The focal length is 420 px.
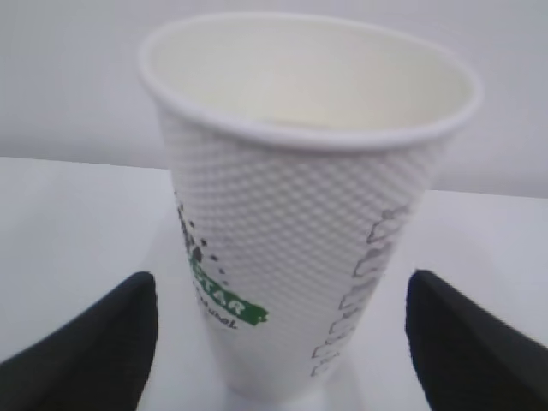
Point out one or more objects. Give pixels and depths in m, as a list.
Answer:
- paper cup [300,215]: 0.084 m

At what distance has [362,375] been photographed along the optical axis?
161 millimetres

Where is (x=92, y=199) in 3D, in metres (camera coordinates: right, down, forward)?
(-0.101, 0.004, 0.235)

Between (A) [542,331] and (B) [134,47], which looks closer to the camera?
(A) [542,331]

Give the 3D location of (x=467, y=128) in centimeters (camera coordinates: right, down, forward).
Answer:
(12.5, -4.1, 27.4)

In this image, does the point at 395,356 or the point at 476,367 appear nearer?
the point at 476,367

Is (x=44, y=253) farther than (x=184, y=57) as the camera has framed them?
Yes

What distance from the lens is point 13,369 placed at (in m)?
0.073

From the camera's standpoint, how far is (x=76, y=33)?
0.793 ft

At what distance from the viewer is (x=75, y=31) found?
24.1 centimetres

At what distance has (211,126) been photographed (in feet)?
0.260

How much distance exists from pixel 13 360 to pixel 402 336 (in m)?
0.146

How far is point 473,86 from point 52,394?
0.862 ft

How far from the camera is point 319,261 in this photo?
0.095m

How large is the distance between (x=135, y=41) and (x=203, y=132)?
0.190m

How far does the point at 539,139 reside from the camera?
278 millimetres

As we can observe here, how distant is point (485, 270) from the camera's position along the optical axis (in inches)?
8.44

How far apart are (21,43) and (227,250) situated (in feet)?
0.731
